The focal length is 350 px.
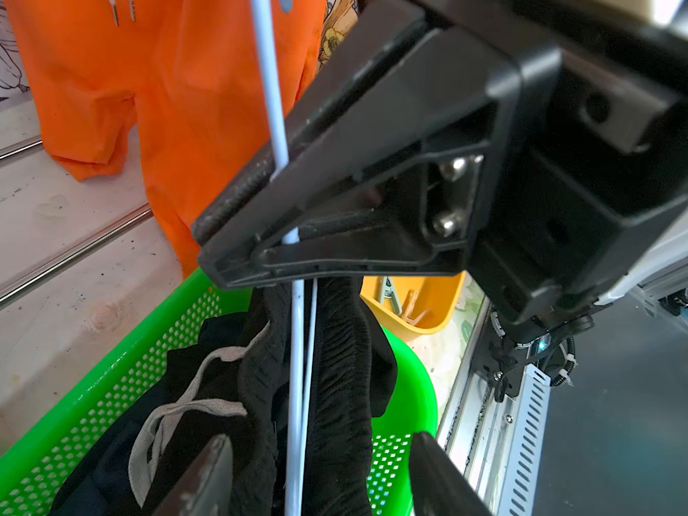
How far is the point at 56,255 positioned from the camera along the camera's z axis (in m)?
0.382

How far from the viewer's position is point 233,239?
0.284 ft

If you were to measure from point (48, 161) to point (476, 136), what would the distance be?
56.0 centimetres

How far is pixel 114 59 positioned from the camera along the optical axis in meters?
0.370

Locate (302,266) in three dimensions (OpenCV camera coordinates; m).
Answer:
(-0.012, 0.002, 0.101)

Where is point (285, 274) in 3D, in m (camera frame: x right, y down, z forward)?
(-0.017, 0.004, 0.099)

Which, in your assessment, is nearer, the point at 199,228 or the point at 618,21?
the point at 618,21

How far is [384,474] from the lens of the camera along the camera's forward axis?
319mm

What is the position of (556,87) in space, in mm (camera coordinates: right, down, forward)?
(43, -33, 73)

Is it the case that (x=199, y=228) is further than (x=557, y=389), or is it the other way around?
(x=557, y=389)

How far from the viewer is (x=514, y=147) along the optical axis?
0.080m

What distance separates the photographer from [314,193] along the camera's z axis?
81 mm

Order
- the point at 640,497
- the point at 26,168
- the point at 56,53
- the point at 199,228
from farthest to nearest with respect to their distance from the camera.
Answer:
the point at 640,497 > the point at 26,168 > the point at 56,53 > the point at 199,228

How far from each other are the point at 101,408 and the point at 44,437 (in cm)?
4.1

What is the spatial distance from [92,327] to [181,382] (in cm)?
13.8

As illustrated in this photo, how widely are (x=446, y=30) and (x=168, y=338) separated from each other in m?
0.322

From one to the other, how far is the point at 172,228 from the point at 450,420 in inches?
15.99

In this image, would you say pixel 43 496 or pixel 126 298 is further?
pixel 126 298

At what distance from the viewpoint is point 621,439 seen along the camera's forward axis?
510 millimetres

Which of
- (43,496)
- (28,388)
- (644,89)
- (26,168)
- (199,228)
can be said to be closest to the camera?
(644,89)

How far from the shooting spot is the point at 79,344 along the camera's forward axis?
0.347 metres

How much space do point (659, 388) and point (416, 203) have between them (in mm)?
723

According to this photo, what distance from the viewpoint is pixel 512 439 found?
45.5 cm
